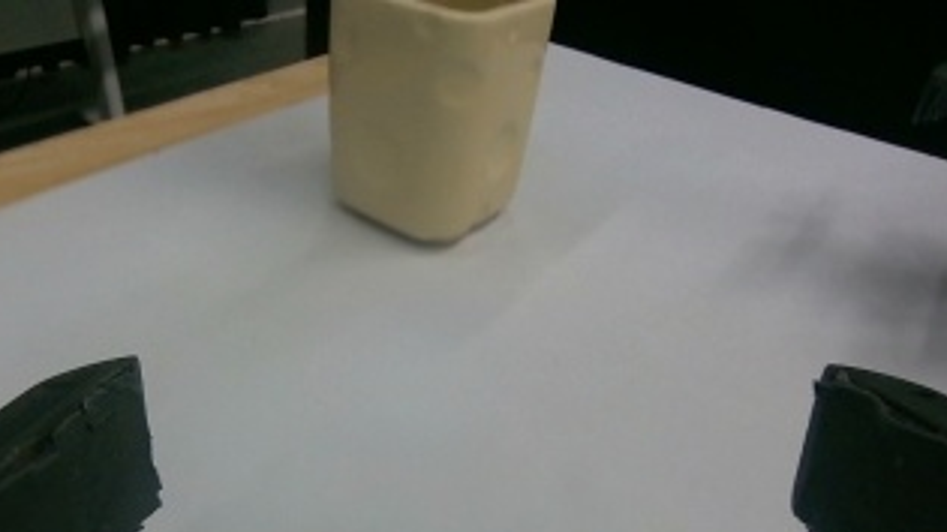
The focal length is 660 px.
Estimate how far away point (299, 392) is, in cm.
25.1
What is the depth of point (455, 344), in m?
0.281
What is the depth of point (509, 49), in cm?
27.9
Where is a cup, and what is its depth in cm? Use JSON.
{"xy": [440, 115], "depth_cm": 28.2}
